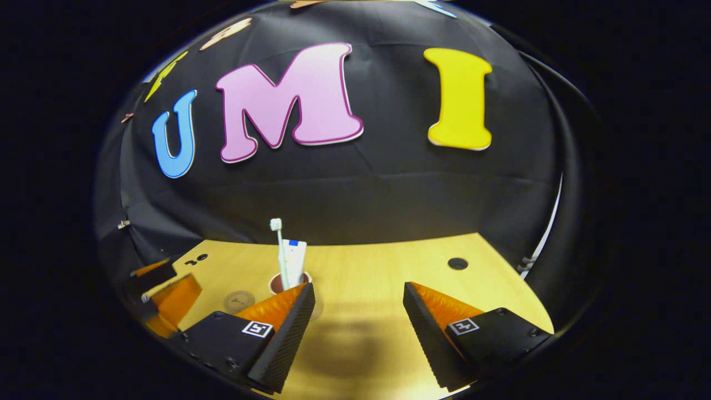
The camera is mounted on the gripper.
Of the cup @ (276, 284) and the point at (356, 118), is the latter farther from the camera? yes
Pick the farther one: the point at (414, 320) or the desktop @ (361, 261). the desktop @ (361, 261)
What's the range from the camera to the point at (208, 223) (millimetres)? 514 millimetres
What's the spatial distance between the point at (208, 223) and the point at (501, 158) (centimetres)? 100.2 centimetres
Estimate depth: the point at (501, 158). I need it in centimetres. 34.7 centimetres
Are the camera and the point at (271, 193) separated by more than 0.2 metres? yes
